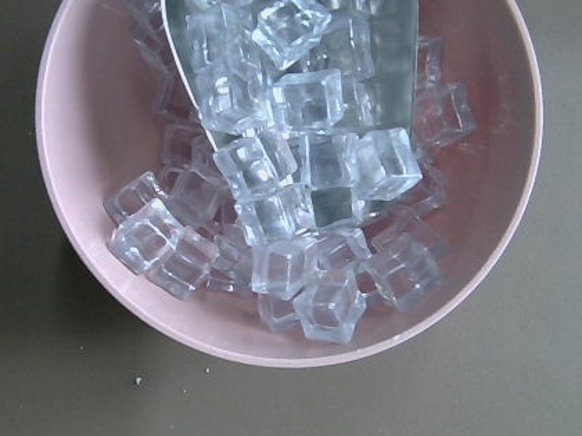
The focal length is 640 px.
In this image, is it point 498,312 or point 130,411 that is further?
point 498,312

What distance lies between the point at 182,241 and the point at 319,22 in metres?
0.107

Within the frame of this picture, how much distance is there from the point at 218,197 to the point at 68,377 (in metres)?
0.134

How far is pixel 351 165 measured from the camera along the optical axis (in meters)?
0.259

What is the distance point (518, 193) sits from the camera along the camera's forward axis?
266mm

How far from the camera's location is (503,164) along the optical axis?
28.3cm

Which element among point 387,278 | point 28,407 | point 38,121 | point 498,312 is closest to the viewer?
point 38,121

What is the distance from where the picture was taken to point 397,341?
0.822 feet

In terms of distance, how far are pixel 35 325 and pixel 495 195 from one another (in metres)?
0.238

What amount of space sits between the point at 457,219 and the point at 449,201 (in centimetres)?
1.3

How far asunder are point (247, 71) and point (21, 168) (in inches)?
6.00

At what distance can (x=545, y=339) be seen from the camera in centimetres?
35.8

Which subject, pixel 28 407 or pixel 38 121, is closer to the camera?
pixel 38 121

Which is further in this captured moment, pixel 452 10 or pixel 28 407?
pixel 28 407

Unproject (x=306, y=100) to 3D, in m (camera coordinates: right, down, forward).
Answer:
(0.006, -0.046, 0.256)

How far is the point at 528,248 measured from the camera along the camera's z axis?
1.184 feet

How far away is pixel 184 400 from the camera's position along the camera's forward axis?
13.20 inches

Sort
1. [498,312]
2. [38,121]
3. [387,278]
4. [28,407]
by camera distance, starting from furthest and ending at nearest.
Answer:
[498,312]
[28,407]
[387,278]
[38,121]

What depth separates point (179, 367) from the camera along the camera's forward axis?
33.7 centimetres

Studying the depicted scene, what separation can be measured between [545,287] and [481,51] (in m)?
0.142

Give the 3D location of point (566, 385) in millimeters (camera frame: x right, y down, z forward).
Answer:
(149, 92, 357)

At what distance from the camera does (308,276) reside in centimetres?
26.8

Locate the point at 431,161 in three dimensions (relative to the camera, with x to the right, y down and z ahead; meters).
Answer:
(0.067, -0.027, 0.314)
